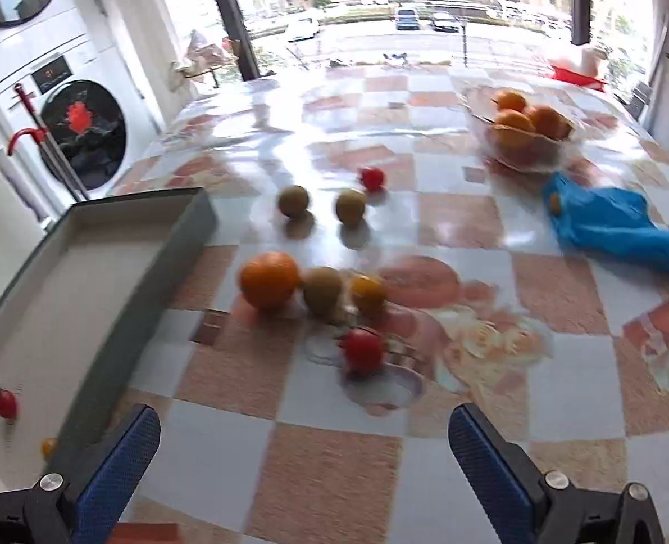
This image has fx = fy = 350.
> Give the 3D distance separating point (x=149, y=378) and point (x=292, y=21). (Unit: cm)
360.0cm
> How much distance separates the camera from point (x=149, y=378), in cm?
19.0cm
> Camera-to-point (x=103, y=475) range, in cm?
6.0cm
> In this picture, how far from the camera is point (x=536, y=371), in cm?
16.0cm
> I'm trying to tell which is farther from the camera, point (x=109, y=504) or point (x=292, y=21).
point (x=292, y=21)
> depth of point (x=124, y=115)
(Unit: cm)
130.0cm
